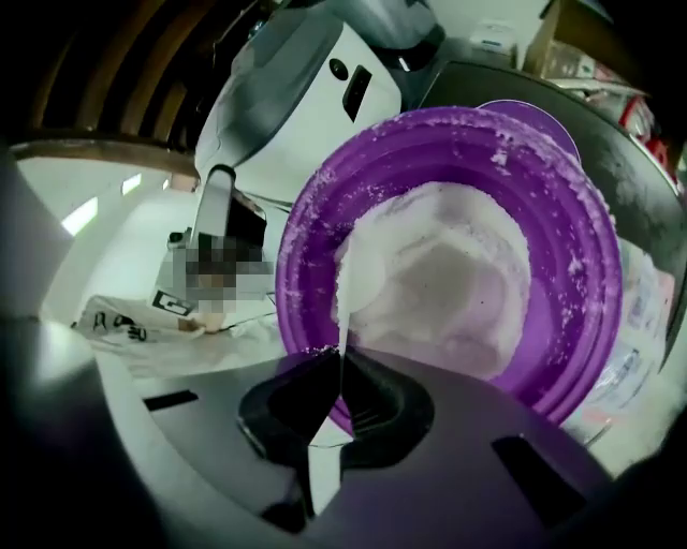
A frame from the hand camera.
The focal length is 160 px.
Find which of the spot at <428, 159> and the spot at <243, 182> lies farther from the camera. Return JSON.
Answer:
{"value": "spot at <243, 182>"}
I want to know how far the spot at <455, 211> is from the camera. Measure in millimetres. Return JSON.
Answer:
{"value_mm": 89}
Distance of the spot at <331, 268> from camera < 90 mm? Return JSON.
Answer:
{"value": false}
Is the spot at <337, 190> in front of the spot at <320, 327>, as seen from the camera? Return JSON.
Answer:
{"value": true}
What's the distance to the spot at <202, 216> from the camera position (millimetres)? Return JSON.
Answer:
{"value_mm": 108}
